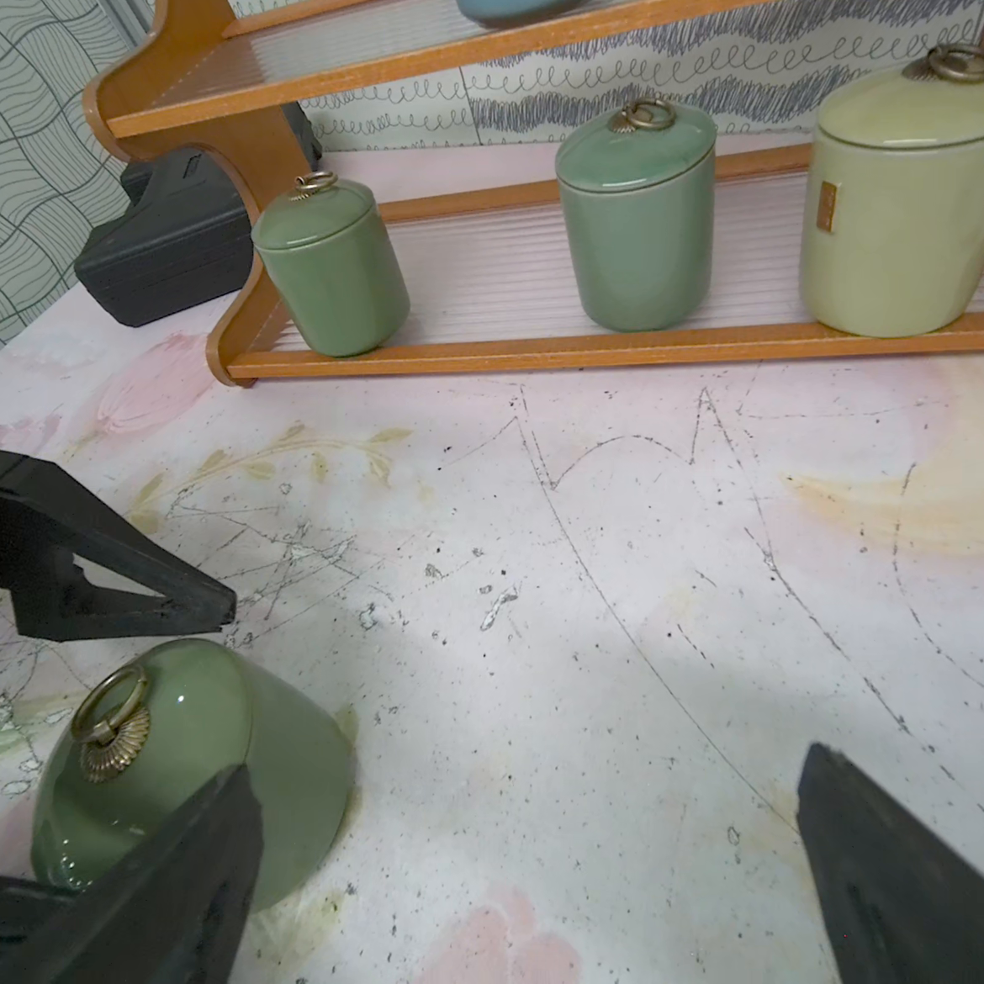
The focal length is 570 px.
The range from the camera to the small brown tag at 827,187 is 247 mm.
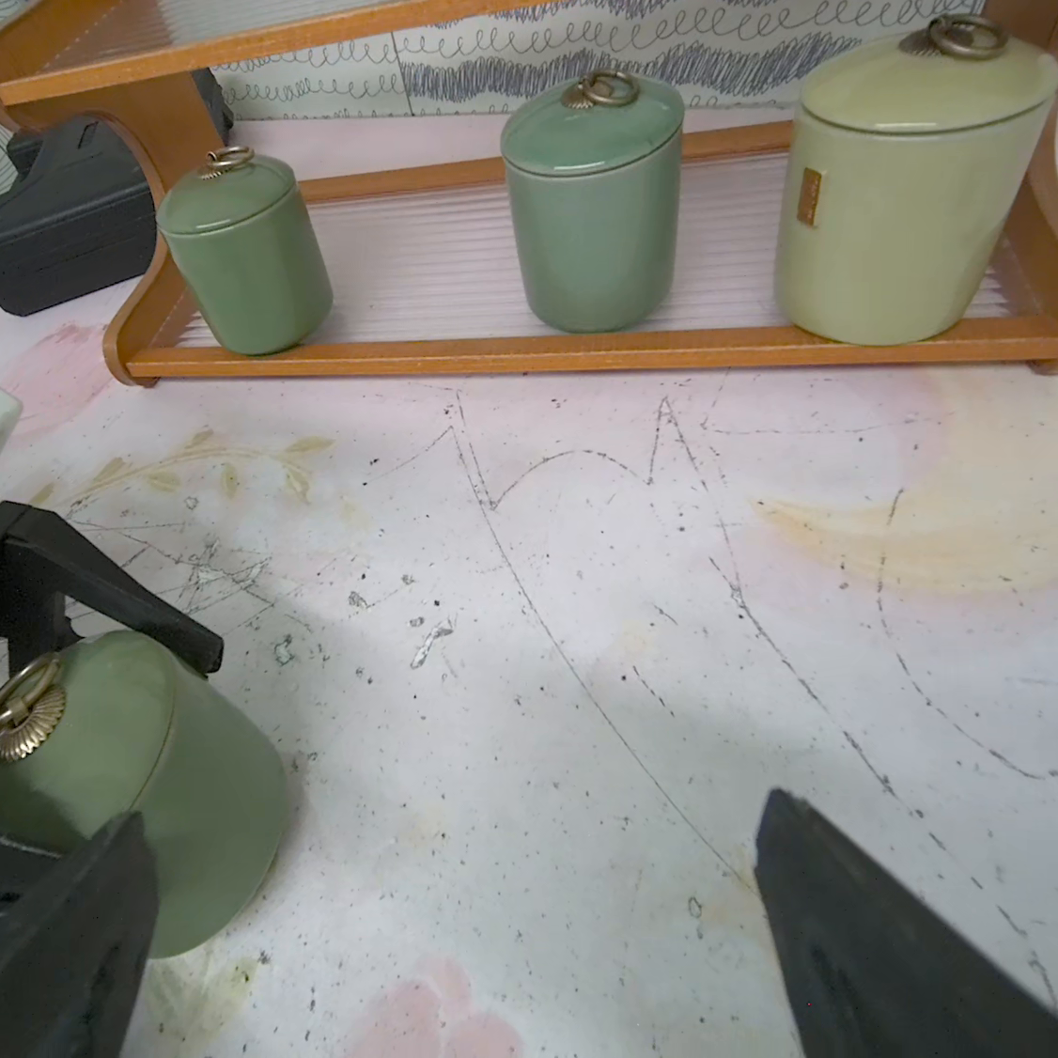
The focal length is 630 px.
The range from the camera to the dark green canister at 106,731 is 179 mm.
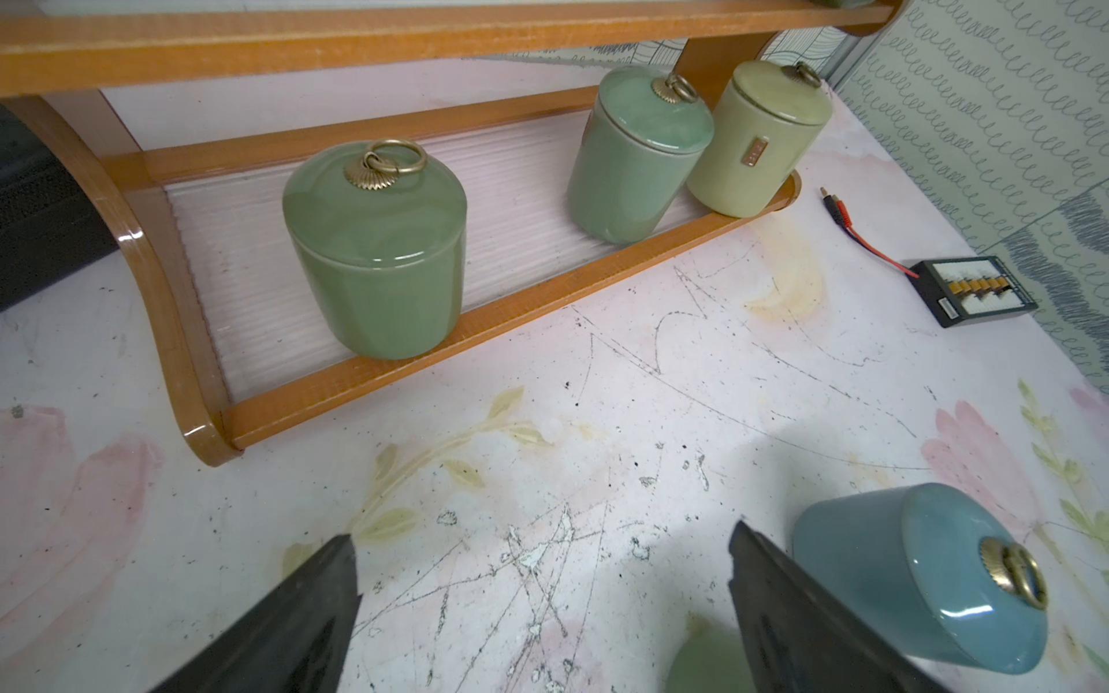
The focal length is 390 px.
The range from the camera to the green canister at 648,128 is 233 mm.
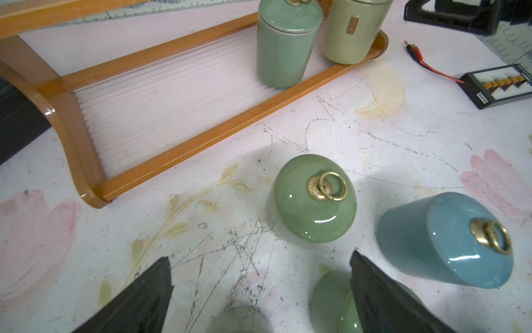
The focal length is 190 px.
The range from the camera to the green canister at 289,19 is 213 mm.
